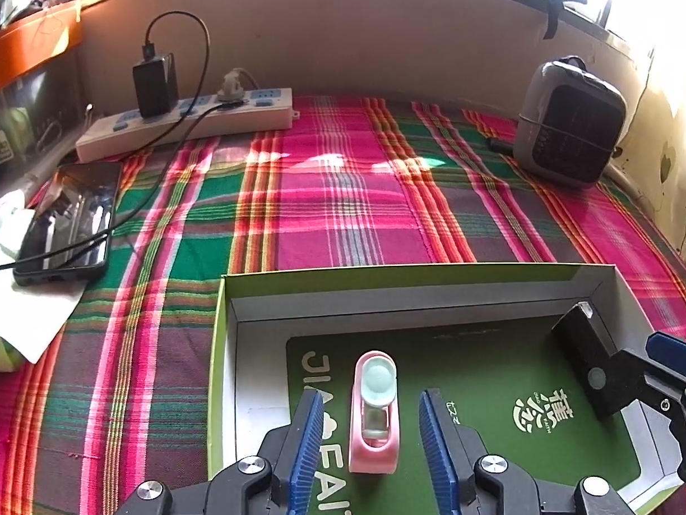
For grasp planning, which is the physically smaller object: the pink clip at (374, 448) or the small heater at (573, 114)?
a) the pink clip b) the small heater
a
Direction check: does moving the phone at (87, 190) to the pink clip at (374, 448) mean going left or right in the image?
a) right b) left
a
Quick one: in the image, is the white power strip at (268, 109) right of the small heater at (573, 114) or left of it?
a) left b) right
a
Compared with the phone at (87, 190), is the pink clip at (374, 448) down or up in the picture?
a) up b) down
b
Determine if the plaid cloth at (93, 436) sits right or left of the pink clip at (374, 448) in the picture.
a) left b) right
a
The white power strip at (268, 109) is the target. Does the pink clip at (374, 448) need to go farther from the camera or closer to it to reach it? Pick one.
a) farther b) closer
a
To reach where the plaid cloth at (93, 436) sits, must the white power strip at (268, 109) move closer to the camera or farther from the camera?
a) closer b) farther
a
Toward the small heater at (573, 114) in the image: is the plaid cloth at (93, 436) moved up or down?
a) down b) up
b
